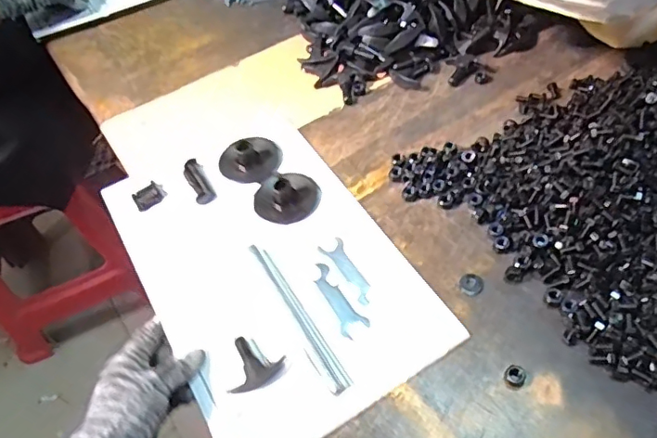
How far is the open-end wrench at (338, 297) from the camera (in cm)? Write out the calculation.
Edge pixels: (319, 263), (367, 327)
True size parallel to the image plane ≈ 7.5 cm
Apparent size = √((367 - 319)² + (327 - 263)²) = 80 px
Focal length ≈ 530 px
Depth = focal length · true size / apparent size = 530 · 7.5 / 80 = 49.7 cm
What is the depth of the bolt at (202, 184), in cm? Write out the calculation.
Edge pixels: (187, 160), (208, 203)
True size parallel to the image plane ≈ 5.3 cm
Apparent size = √((208 - 187)² + (203 - 160)²) = 48 px
Depth = focal length · true size / apparent size = 530 · 5.3 / 48 = 58.5 cm
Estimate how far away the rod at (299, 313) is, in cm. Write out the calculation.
Edge pixels: (250, 247), (344, 390)
True size parallel to the image plane ≈ 15.7 cm
Apparent size = √((344 - 250)² + (390 - 247)²) = 171 px
Depth = focal length · true size / apparent size = 530 · 15.7 / 171 = 48.7 cm
